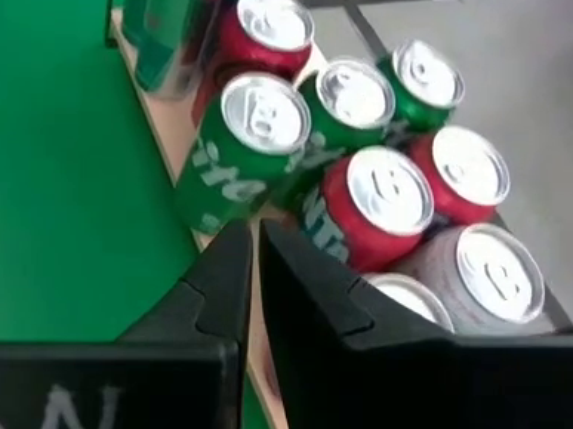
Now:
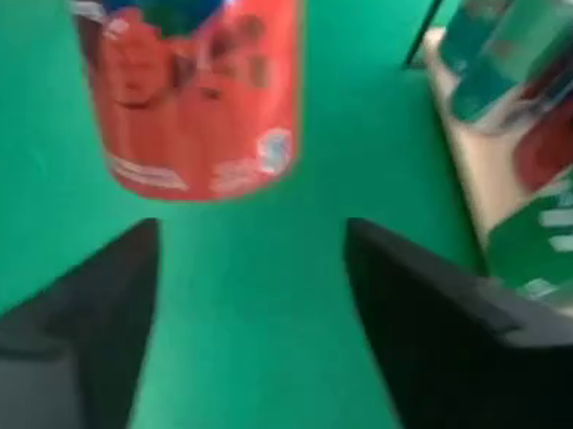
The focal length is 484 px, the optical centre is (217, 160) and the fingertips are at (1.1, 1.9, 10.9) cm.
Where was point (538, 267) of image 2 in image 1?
[203, 201]
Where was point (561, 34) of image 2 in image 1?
[190, 4]
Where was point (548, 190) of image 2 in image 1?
[194, 136]
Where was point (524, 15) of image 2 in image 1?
out of view
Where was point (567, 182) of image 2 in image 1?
[201, 127]
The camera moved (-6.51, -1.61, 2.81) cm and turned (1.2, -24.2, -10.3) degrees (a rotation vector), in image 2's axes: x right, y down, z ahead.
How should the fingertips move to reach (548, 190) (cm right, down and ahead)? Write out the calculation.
In image 1: (194, 136)
Lens distortion: small
Without the rotation = (194, 136) rotated by (-1.2, 24.2, 10.3) degrees = (410, 160)
Parallax in x = 410 − 548 = -138 px
Pixels from centre = 410 − 217 = 193 px
Depth = (focal length × move right − pixels from centre × move ahead) / parallax = (484 × (-6.51) − 193 × 2.81) / (-138) = (-3150.84 − 542.33) / (-138) = -3693.17 / (-138) = 26.8 cm
Right of the camera ≈ 18.7 cm
Down from the camera ≈ 1.6 cm
Offset = (right, down, depth) − fingertips = (18.7, 1.6, 26.8) − (1.1, 1.9, 10.9) = (17.6, -0.3, 15.9) cm
If I closed now, would that point be between the fingertips? no
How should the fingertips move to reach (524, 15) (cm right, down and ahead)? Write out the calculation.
In image 1: out of view, so can't triangulate
Depth ≈ 28.5 cm
Right of the camera ≈ 18.4 cm
Down from the camera ≈ -8.7 cm
Offset = (right, down, depth) − fingertips = (18.4, -8.7, 28.5) − (1.1, 1.9, 10.9) = (17.3, -10.6, 17.6) cm
If I closed now, would that point be between the fingertips? no
